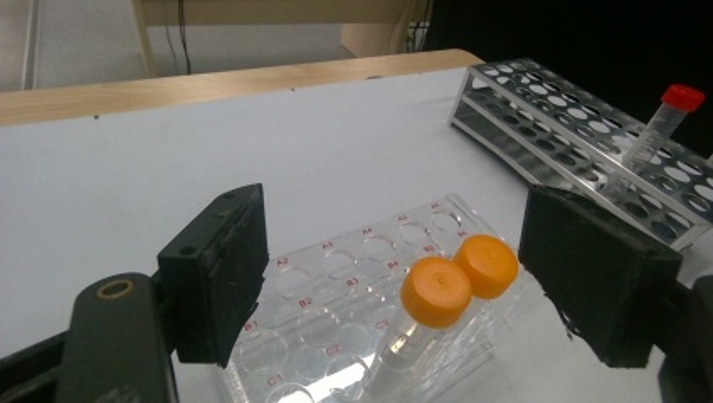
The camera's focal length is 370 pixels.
Q1. Horizontal direction for moving the metal rack at (533, 113) to the red cap at (681, 96)? (left/right)
a) right
b) left
A1. a

Q2. From the camera's view, compared with the orange cap at (436, 284), is the red cap at (681, 96) right or left?
a) right
b) left
A2. a

Q3. width of the orange cap at (436, 284) more than 47 millimetres?
a) Yes
b) No
A3. b

Q4. Which way does the orange cap at (436, 284) need to move relative to the camera to reach the red cap at (681, 96), farther or closer?
a) farther
b) closer
A4. a

